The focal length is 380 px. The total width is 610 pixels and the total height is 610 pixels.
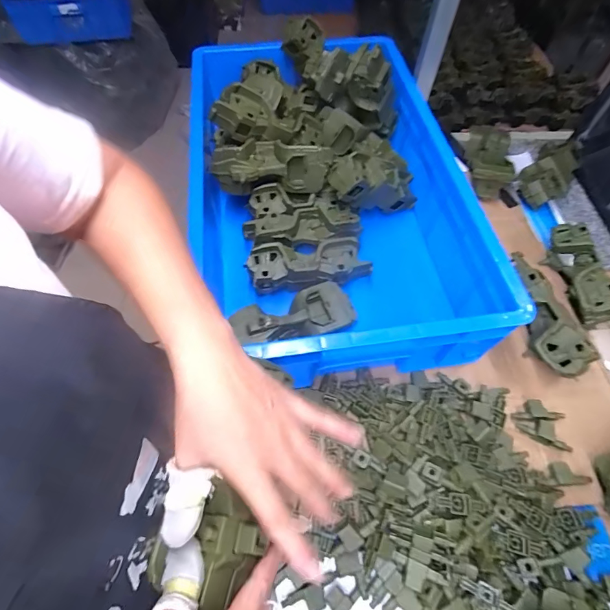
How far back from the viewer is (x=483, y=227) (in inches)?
19.49

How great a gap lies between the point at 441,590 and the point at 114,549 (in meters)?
0.361

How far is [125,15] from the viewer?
4.693ft

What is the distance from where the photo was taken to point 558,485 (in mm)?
482

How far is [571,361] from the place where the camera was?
0.501m

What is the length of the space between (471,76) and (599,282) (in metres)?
1.439

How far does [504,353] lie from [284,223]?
0.391 m

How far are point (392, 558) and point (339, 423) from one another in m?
0.253

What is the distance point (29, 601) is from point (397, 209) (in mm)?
648

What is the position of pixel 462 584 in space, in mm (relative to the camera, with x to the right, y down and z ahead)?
(168, 296, 426)

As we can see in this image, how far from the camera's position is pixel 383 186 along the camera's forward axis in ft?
1.945

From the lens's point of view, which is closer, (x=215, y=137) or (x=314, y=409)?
(x=314, y=409)

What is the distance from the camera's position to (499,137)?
2.350 ft

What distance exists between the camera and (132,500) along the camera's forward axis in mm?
239

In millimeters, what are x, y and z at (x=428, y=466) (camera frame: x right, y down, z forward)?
(145, 187, 459)

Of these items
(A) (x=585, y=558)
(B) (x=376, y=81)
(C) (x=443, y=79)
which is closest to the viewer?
(A) (x=585, y=558)

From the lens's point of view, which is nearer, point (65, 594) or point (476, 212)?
point (65, 594)

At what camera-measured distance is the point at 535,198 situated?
67.9 cm

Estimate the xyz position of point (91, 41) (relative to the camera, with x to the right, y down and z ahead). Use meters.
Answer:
(-0.868, -1.076, 1.457)

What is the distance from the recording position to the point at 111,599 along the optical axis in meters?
0.239

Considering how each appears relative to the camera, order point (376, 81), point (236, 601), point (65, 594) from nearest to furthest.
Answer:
point (65, 594) < point (236, 601) < point (376, 81)

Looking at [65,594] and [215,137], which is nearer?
[65,594]

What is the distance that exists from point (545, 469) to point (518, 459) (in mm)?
43
